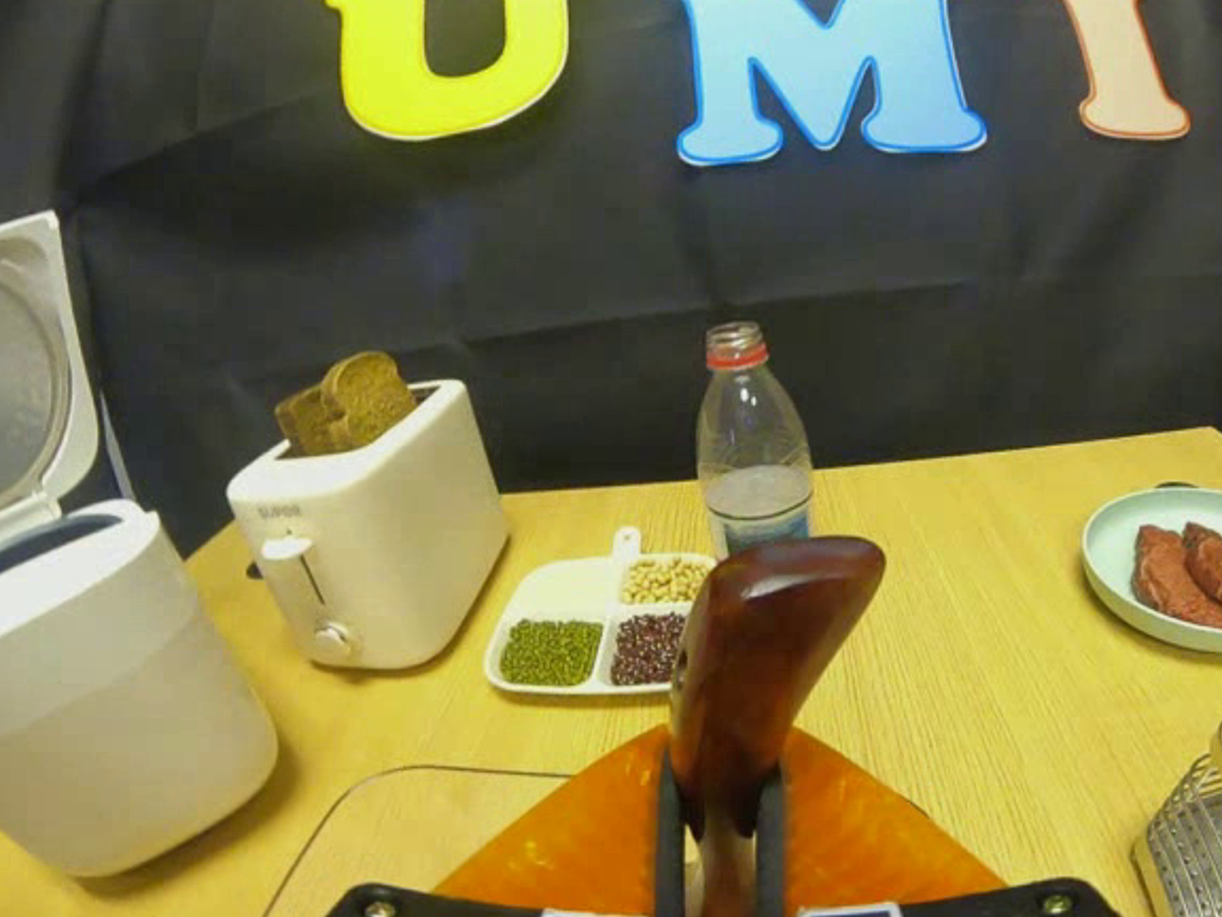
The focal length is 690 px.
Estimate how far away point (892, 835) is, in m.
0.09
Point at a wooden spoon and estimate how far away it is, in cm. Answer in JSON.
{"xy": [762, 631], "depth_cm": 9.1}
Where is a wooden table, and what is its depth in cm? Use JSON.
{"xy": [1004, 705], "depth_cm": 32.9}
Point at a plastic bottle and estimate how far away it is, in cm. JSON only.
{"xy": [752, 463], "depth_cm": 35.3}
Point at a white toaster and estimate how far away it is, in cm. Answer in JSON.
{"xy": [370, 546], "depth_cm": 38.0}
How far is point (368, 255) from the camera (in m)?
0.71
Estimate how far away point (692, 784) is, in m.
0.10
